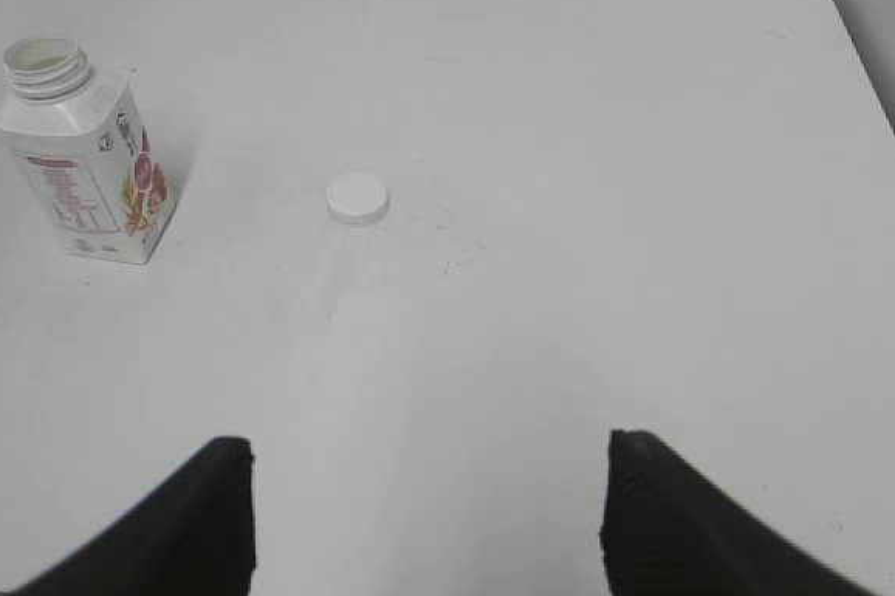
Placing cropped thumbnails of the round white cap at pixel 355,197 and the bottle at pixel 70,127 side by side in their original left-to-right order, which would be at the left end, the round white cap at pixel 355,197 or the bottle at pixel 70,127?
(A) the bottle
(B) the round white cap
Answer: A
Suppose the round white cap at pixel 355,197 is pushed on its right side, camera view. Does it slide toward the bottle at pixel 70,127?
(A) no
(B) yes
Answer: B
